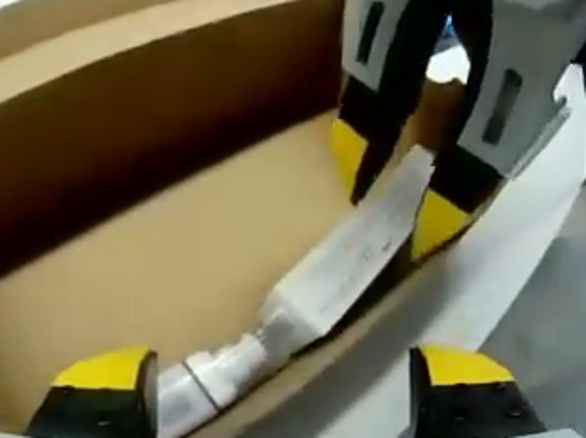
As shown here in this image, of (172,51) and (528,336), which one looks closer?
(172,51)

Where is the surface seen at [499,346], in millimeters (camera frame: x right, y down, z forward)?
(143, 92, 242)

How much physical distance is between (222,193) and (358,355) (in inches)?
4.85

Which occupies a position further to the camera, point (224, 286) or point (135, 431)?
point (224, 286)

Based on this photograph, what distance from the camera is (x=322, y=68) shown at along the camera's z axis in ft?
0.884

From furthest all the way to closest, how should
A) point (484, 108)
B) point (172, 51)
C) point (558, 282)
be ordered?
point (558, 282) → point (172, 51) → point (484, 108)

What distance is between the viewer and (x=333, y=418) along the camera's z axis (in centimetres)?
19.3

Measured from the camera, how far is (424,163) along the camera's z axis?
19.8cm

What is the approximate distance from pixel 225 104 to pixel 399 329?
17.1 centimetres

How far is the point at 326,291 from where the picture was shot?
15.6 cm

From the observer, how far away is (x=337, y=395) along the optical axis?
20.0cm

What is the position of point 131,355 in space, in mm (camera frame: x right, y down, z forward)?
(-46, 41, 105)

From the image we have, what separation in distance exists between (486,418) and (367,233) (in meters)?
0.108

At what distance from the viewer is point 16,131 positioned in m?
0.144

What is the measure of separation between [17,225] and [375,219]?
0.187 metres

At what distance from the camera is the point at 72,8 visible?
0.797 ft

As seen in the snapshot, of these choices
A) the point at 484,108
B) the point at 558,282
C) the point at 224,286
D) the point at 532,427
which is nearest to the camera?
the point at 532,427

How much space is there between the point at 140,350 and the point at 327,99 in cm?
23.3

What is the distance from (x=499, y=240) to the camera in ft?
0.907

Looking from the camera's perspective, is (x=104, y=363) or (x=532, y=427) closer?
(x=532, y=427)

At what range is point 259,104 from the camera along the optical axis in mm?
255

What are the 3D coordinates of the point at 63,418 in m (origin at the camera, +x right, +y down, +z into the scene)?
(-0.047, 0.043, 0.066)

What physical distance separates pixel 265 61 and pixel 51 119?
13.0cm
